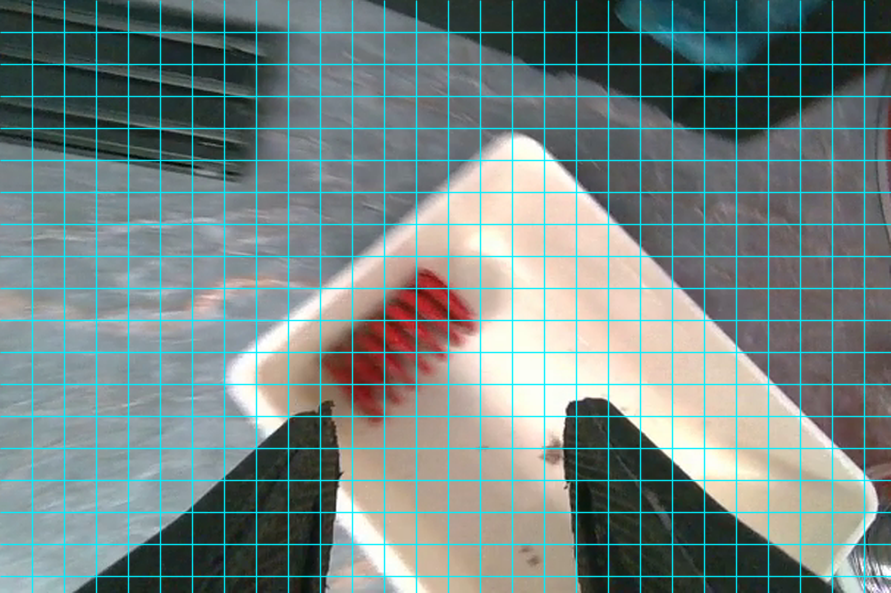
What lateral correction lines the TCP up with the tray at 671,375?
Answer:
Right: 8.4 cm
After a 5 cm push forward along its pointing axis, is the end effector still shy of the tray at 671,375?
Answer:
Yes
